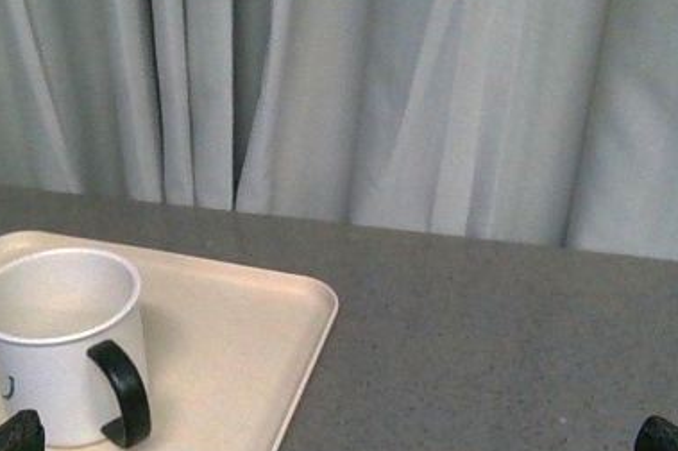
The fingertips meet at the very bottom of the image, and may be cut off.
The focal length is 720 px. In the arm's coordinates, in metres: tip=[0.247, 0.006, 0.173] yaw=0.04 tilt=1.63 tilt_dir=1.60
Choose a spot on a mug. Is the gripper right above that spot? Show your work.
Mug: pixel (56, 312)
Spot straight below the gripper: below the picture
Gap right in the picture ≈ -0.154 m
Gap up in the picture ≈ 0.318 m
Picture right, in the arm's axes = (cos(yaw), sin(yaw)) = (cos(0.04), sin(0.04)) = (0.999, 0.040)
Picture up, in the arm's axes = (-sin(yaw), cos(yaw)) = (-0.040, 0.999)
Move = gap right * picture right + gap up * picture up = -0.154 * (0.999, 0.040) + 0.318 * (-0.040, 0.999) = (-0.167, 0.312) m
Goal = tip + move = (0.247, 0.006) + (-0.167, 0.312) = (0.080, 0.318) m
Length of the move = sqrt((-0.167)^2 + 0.312^2) = 0.354 m
Lined up (within 0.02 m)? 0.354 >= 0.02, so no
